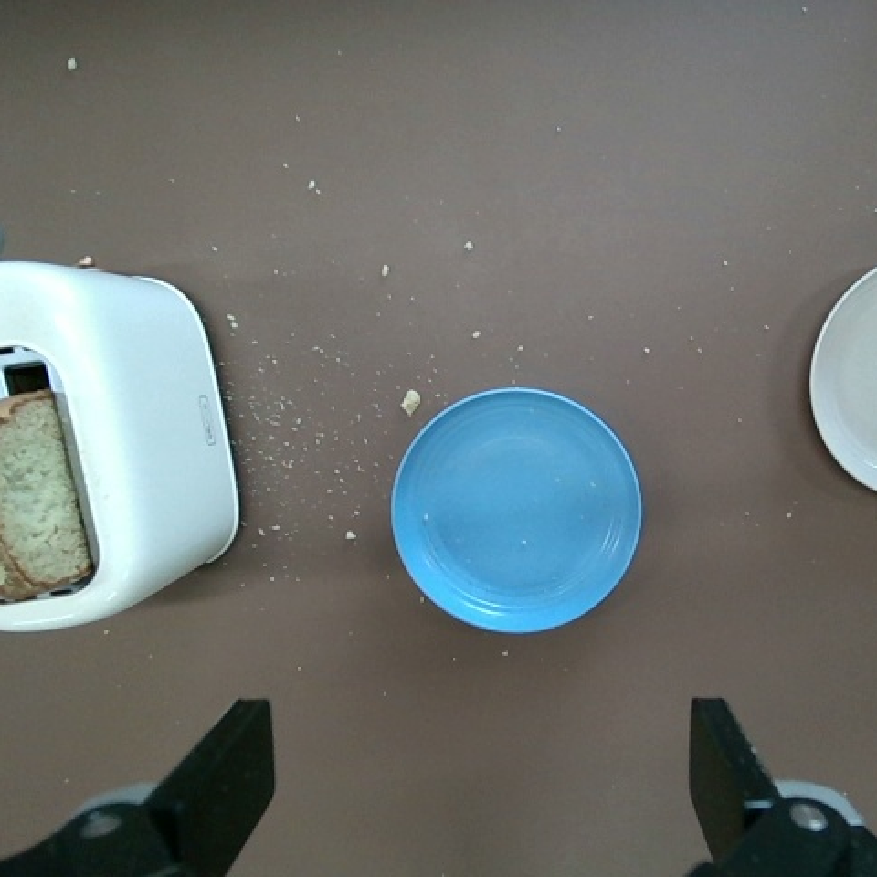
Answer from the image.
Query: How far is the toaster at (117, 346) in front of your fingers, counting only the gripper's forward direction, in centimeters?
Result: Approx. 27.5 centimeters.
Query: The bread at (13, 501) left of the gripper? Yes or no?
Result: Yes.
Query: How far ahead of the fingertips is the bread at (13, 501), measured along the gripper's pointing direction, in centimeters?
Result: 21.2 centimeters from the fingertips.
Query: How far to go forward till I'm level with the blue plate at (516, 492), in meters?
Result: The blue plate at (516, 492): 0.413 meters.
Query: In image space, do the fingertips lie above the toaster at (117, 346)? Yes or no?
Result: No.
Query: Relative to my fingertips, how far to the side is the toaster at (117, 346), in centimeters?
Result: Looks like 24.1 centimeters to the left.
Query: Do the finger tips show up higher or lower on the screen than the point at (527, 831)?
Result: In the camera image, the finger tips appear higher than the point at (527, 831).
